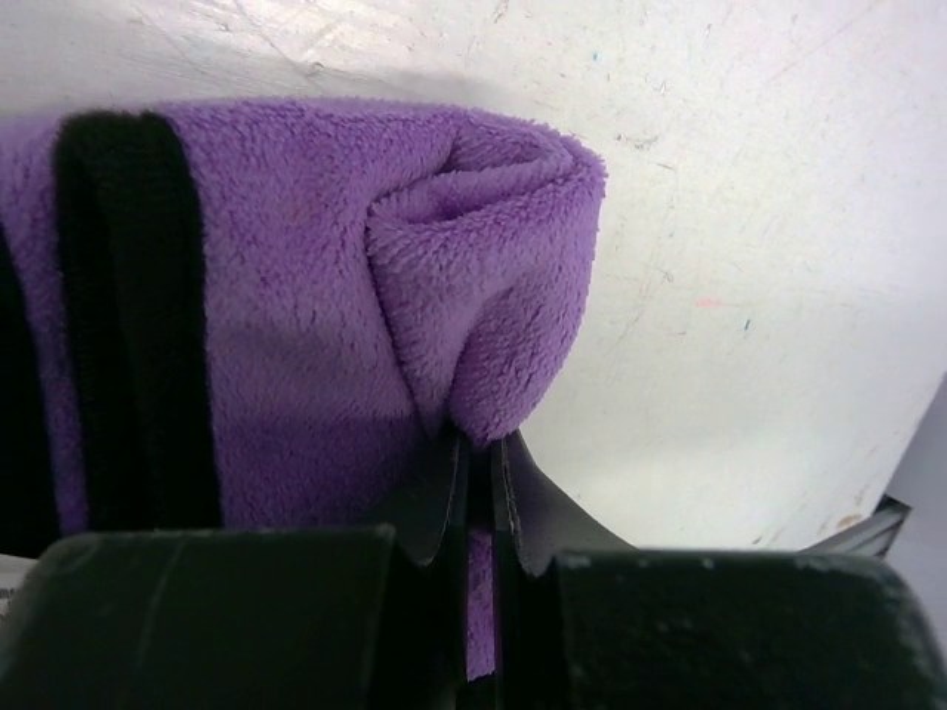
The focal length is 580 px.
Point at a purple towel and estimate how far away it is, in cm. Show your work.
Location: (389, 280)
Opposite edges: (29, 321), (583, 304)
Size in pixels = √((583 - 29)² + (321 - 304)²) = 554 px
Actual size ≈ 9.3 cm
Distance from the camera = focal length × actual size / size in pixels = 580 × 9.3 / 554 = 9.7 cm
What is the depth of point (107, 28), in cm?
8.6
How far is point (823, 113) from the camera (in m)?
0.201
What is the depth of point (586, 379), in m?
0.185
